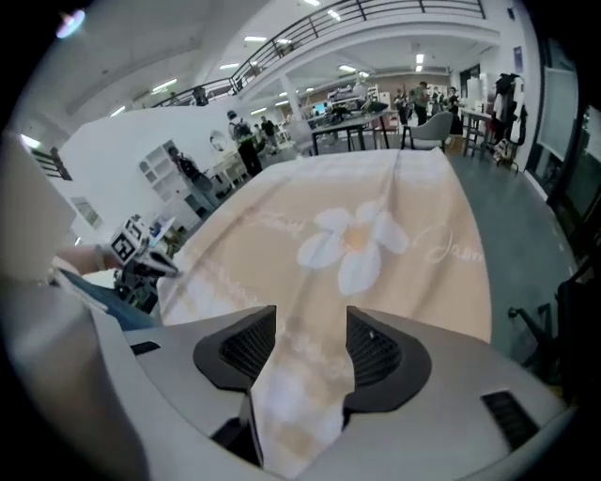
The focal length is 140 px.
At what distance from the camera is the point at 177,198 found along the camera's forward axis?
242.7 centimetres

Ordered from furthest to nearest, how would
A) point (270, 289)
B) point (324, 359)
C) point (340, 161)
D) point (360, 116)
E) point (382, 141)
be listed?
point (382, 141) > point (360, 116) > point (340, 161) > point (270, 289) > point (324, 359)

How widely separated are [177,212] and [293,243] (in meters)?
3.69

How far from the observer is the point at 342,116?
1.22 meters

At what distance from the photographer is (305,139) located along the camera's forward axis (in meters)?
2.46

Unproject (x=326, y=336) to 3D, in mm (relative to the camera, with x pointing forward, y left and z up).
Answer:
(134, -21, -104)

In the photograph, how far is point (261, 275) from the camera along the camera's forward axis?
0.22 meters

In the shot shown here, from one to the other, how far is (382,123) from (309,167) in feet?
7.02

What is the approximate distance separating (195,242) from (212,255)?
0.15 metres

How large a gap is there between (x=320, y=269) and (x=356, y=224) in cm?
9.4

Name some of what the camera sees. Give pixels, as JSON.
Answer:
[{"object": "cloth", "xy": [298, 395]}]

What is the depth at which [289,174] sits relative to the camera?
47.9cm

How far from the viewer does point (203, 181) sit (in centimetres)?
243.6

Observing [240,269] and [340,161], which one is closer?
[240,269]

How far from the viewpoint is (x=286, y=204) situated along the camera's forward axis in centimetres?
34.1

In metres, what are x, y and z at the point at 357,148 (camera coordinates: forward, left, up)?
(2.552, -1.042, 1.895)

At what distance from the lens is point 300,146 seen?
2414mm

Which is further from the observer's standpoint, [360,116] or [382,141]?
[382,141]
